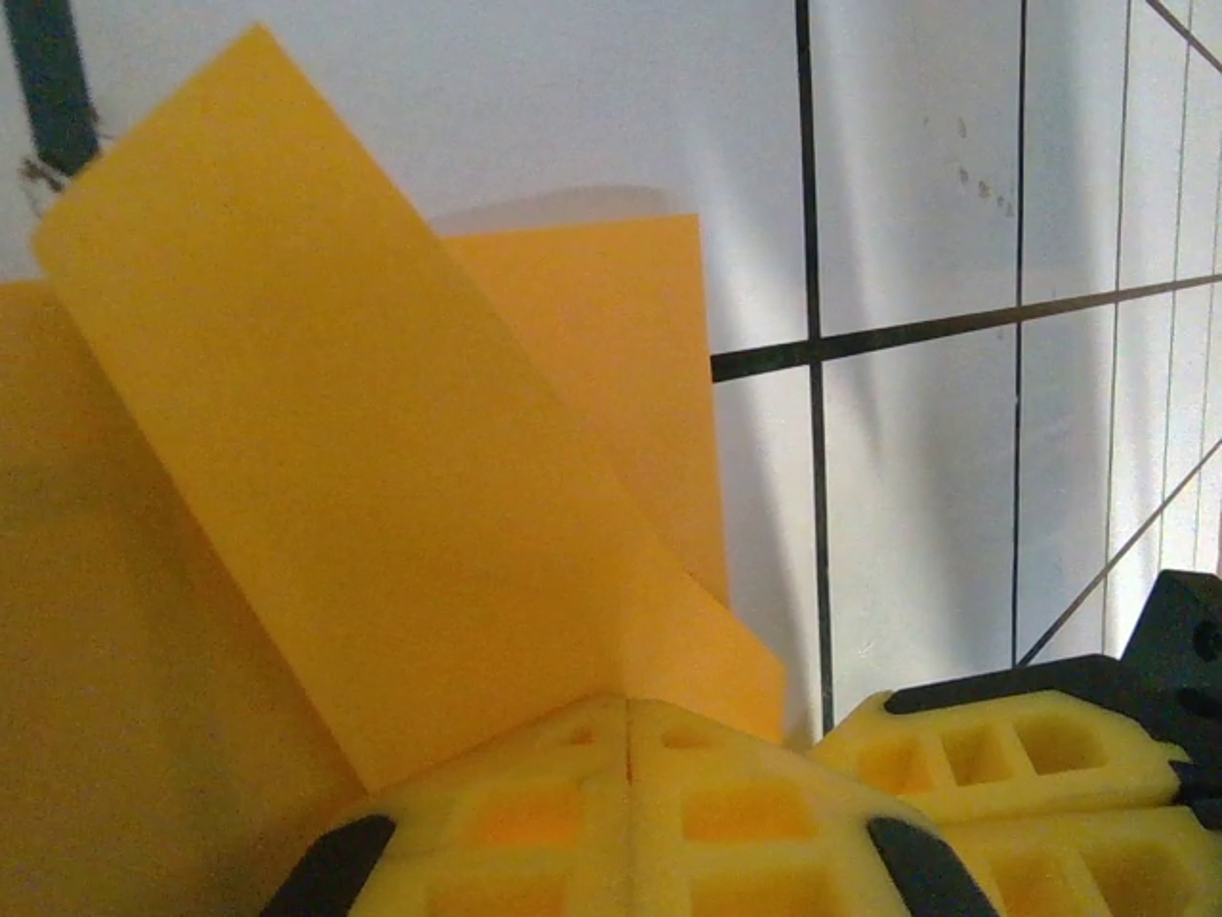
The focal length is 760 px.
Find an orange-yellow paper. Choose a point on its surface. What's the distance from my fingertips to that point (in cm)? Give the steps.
Where the fingertips would meet: at (618, 738), depth ≈ 9.4 cm
Orange-yellow paper: at (455, 574), depth ≈ 7.4 cm
Forward = object depth − fingertip depth = 7.4 − 9.4 = -2.0 cm
Right of the fingertips ≈ -1.6 cm
Down from the fingertips ≈ -2.3 cm
Total distance = √(forward² + right² + down²) = √((-2.0)² + (-1.6)² + (-2.3)²) = 3.4 cm
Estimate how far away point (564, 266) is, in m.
0.086
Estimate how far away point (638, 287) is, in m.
0.094
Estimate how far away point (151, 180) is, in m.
0.055
